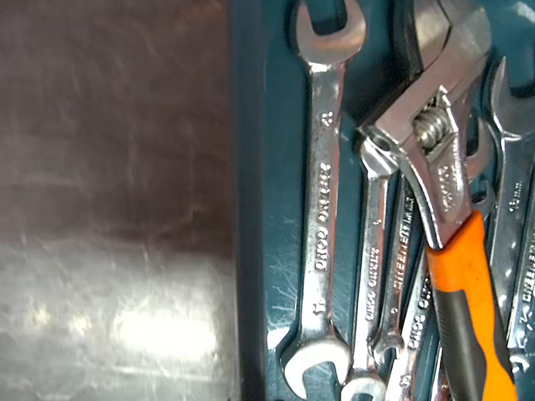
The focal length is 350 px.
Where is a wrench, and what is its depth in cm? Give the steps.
Position in the image: (364, 382)
Edge pixels: (362, 393), (380, 149)
Size in pixels = √((380 − 362)² + (393 − 149)²) = 245 px
Actual size ≈ 10.2 cm
Distance from the camera = focal length × actual size / size in pixels = 350 × 10.2 / 245 = 14.6 cm
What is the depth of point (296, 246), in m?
0.142
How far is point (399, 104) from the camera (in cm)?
12.5
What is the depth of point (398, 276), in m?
0.151
